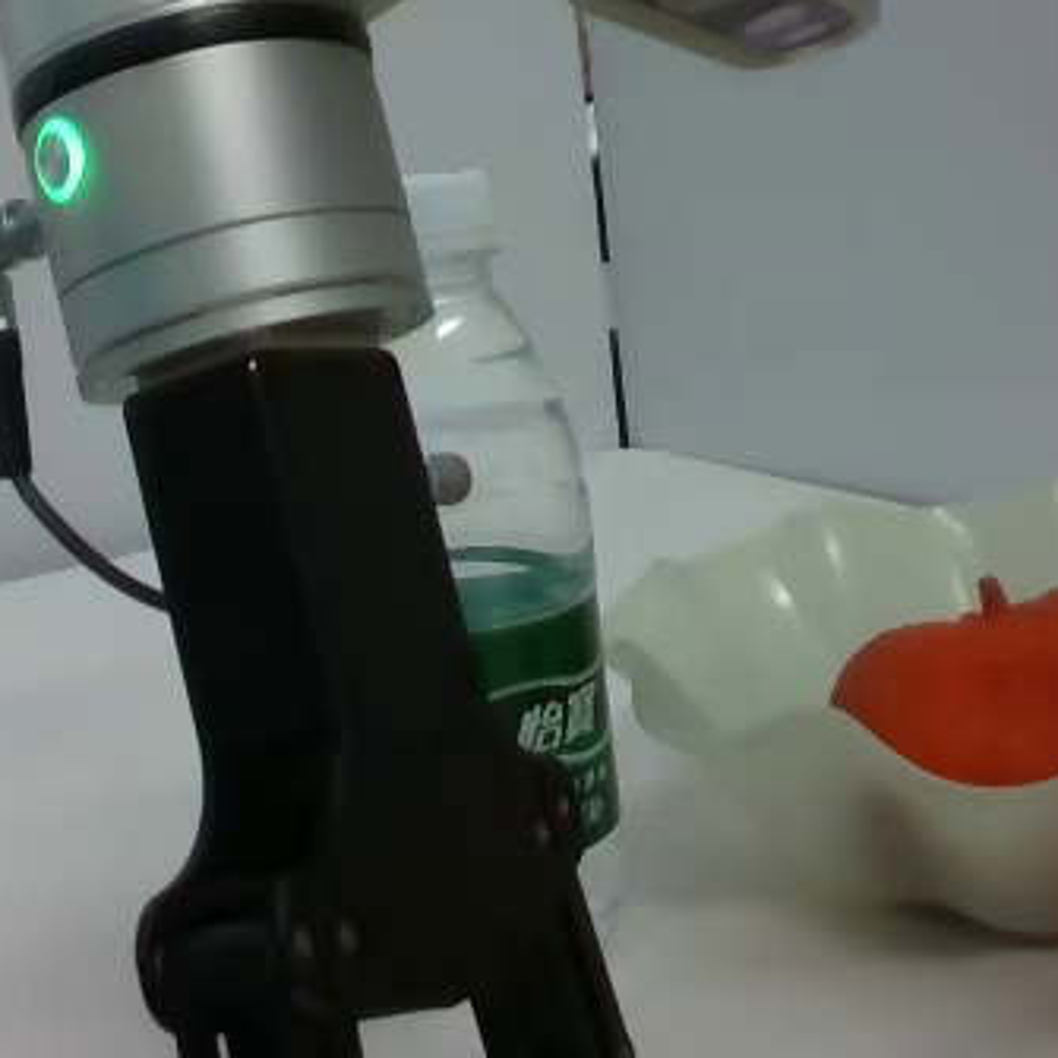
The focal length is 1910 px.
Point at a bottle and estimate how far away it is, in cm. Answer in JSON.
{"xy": [481, 386], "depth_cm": 41.4}
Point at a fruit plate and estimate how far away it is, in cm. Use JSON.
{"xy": [734, 639], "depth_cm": 52.5}
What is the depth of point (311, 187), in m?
0.258
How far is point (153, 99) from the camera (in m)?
0.256
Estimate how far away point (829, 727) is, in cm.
38.8
